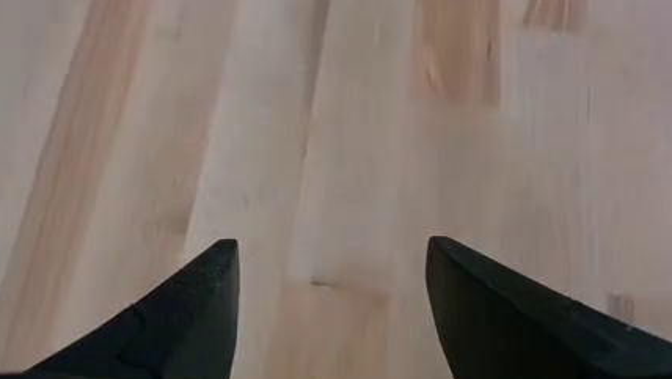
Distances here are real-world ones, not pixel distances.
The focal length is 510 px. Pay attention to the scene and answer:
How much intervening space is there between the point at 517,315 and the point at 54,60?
25.2cm

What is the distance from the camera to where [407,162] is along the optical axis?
23.4cm

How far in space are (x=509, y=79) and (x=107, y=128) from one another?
0.19 metres

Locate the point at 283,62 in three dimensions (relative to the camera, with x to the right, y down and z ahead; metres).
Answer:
(-0.026, -0.063, 0.249)

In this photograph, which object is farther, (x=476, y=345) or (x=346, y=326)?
(x=346, y=326)

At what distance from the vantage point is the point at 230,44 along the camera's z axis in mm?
252

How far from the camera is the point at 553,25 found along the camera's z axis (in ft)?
0.86

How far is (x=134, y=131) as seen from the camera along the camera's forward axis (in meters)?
0.23

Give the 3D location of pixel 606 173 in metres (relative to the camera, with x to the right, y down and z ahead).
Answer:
(0.120, -0.007, 0.237)

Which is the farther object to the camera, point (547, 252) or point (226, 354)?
point (547, 252)

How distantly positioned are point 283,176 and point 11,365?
13.6 cm

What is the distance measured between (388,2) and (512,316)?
0.22 meters

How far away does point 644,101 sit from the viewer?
25.1cm

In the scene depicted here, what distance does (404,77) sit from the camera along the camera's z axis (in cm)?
24.9

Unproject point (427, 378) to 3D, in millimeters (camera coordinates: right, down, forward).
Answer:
(35, 74, 204)

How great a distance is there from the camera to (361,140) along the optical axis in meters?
0.24

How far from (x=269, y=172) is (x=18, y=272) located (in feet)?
0.38

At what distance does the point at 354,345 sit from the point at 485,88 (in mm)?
135

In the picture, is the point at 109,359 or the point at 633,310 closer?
the point at 109,359

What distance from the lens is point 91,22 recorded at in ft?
0.83

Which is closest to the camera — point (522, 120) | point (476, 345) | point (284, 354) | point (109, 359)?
point (109, 359)

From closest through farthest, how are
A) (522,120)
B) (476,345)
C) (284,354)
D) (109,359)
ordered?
(109,359)
(476,345)
(284,354)
(522,120)

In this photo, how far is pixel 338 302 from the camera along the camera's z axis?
212 mm
